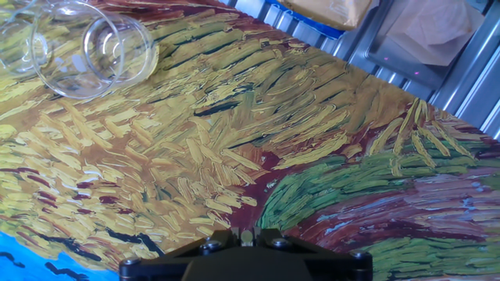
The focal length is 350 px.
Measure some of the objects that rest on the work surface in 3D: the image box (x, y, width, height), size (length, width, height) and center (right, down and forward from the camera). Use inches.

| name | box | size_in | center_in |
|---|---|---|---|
| clear wine glass | [83, 14, 75, 73] | [3.7, 2.9, 1.1] | [-6.3, -4.5, 17.3] |

